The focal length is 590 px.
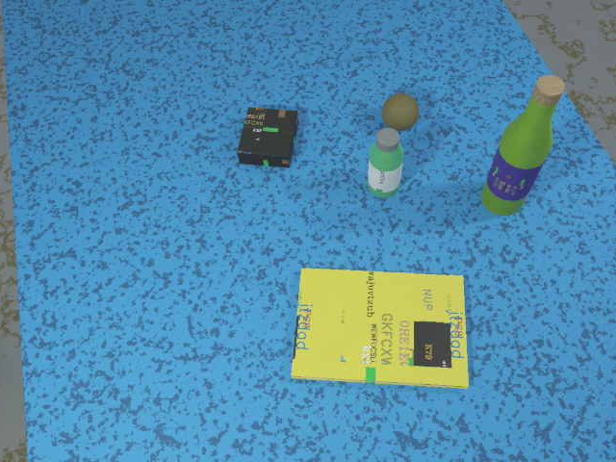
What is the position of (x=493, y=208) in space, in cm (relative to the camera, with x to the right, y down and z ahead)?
(26.0, -3.2, 81.6)

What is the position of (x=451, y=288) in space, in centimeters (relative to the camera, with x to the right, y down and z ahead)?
(18.8, 7.5, 76.2)

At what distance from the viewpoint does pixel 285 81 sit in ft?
3.179

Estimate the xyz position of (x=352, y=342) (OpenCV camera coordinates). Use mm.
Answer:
(56, 140, 735)

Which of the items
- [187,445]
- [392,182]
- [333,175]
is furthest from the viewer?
[333,175]

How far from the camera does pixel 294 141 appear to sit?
2.945ft

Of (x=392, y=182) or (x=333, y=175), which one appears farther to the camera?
(x=333, y=175)

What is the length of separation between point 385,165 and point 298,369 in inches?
11.34

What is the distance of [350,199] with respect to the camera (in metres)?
0.850

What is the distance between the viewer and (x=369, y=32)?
101.3cm

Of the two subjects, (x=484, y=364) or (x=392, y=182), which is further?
(x=392, y=182)

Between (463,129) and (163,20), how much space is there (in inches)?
22.38

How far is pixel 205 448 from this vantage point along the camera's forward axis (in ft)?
2.281

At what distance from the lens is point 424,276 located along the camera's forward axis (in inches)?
30.39

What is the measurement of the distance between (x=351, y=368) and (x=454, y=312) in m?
0.151

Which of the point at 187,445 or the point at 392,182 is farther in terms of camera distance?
the point at 392,182

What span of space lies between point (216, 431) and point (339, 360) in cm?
17.0

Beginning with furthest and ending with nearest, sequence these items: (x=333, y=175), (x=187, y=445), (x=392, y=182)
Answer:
(x=333, y=175), (x=392, y=182), (x=187, y=445)

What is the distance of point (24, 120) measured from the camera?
961mm

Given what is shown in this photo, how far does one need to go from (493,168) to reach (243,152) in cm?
35.6

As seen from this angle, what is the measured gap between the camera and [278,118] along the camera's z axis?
89.3cm

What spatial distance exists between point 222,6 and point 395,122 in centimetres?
42.4

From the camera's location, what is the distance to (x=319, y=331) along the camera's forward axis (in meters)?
0.744
